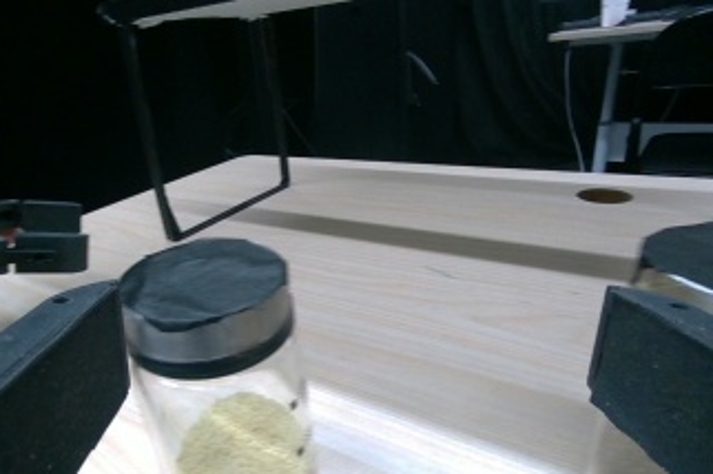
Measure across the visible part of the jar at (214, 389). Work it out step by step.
Physical size ≈ 5.2 cm
Edges: (140, 401), (302, 377)
Size in the image = √((302 − 140)² + (401 − 377)²) = 164 px
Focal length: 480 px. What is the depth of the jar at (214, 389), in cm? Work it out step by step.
Distance from the camera = focal length × physical size / size in the image = 480 × 5.2 / 164 = 15.2 cm
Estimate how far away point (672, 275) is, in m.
0.12
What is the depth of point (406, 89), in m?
1.74
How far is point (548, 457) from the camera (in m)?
0.20
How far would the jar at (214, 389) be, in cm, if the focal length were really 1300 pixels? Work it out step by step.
Distance from the camera = focal length × physical size / size in the image = 1300 × 5.2 / 164 = 41.2 cm
